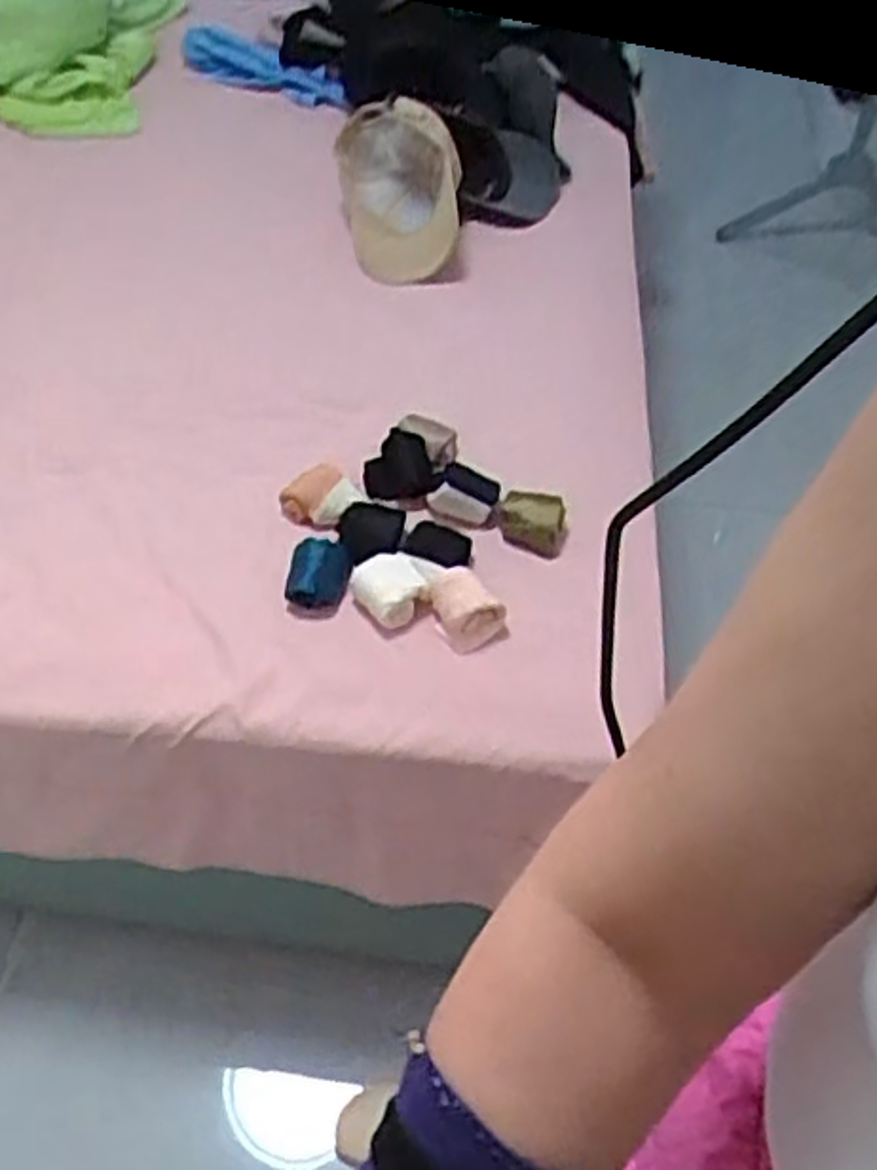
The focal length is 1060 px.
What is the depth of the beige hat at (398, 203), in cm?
135.5
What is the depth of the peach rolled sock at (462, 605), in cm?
103.4
